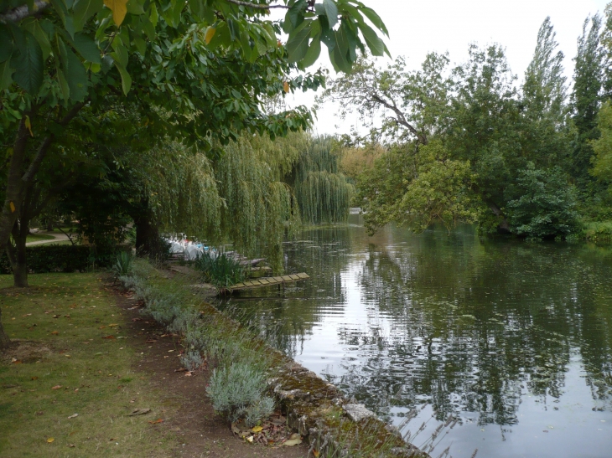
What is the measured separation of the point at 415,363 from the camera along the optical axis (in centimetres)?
730

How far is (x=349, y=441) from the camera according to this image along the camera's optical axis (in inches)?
129

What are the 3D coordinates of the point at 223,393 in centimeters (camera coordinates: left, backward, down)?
(63, -370, 126)

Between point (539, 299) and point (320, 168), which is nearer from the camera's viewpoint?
point (539, 299)

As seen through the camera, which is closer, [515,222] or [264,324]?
[264,324]

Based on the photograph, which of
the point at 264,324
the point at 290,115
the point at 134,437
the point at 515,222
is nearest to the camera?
the point at 134,437

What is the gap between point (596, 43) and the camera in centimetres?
3312

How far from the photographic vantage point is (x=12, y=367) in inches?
200

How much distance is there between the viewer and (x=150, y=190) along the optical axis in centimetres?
1138

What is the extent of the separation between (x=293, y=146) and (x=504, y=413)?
15574mm

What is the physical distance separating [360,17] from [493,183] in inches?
1114

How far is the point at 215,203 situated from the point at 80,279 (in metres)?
4.48

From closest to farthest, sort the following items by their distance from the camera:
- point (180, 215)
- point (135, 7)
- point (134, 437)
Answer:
1. point (135, 7)
2. point (134, 437)
3. point (180, 215)

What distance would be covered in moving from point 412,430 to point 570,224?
2567 centimetres

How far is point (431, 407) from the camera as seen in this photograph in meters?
5.80

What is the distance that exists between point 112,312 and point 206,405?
4.65 metres

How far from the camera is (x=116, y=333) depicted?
6.70 meters

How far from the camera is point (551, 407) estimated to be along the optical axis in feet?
18.8

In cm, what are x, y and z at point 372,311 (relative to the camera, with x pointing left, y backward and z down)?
(-151, -1099, 186)

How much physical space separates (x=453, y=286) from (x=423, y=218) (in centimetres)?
612

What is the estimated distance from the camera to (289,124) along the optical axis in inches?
229

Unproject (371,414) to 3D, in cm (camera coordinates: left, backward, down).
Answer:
(-51, -376, 144)

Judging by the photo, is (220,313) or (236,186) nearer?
(220,313)
